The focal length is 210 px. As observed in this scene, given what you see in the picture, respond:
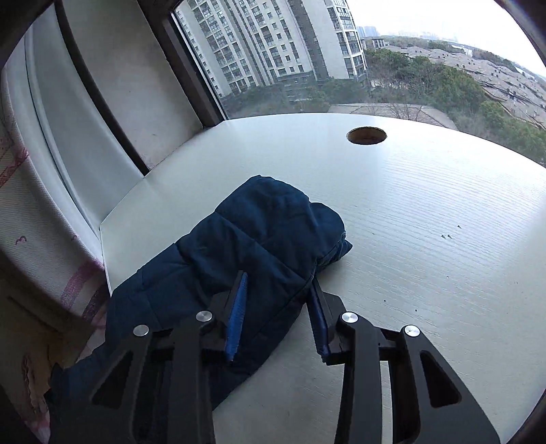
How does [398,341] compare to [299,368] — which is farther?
[299,368]

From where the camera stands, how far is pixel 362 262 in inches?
5.40

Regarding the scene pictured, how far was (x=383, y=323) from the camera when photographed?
10.5 cm

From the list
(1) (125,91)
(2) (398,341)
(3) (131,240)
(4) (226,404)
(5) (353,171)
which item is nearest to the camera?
(2) (398,341)

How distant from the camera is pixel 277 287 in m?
0.122

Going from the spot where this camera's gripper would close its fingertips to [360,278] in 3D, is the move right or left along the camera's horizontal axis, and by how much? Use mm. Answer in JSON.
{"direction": "right", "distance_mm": 55}

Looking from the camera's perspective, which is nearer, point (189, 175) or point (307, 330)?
point (307, 330)

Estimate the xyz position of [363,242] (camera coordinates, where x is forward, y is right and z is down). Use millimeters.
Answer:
(148, 65, 12)

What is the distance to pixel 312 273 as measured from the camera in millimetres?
121

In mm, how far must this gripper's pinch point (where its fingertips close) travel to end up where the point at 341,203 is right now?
98

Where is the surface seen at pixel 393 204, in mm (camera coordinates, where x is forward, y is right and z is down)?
(160, 100, -19)

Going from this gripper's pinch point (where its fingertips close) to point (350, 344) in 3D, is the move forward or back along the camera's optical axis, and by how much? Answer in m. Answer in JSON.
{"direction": "back", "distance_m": 0.063}

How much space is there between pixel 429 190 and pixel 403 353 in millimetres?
157

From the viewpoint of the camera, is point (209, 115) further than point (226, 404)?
Yes

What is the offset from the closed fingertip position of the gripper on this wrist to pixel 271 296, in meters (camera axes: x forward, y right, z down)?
(-0.009, -0.004, 0.005)

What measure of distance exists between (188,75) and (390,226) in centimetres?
56.1

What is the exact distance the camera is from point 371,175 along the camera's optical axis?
19.2cm

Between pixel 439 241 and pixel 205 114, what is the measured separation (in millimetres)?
593

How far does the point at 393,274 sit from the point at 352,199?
0.267 feet

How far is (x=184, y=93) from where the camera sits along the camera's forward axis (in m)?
0.464

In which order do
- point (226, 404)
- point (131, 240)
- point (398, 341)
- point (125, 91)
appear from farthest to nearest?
point (125, 91) → point (131, 240) → point (226, 404) → point (398, 341)

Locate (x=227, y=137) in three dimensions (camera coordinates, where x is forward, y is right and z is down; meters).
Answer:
(0.416, -0.103, -0.191)

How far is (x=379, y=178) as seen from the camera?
0.610ft

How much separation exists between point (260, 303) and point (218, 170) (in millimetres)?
247

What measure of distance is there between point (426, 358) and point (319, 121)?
34.8 cm

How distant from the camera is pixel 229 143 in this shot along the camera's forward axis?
1.242 feet

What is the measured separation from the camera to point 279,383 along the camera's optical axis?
104 mm
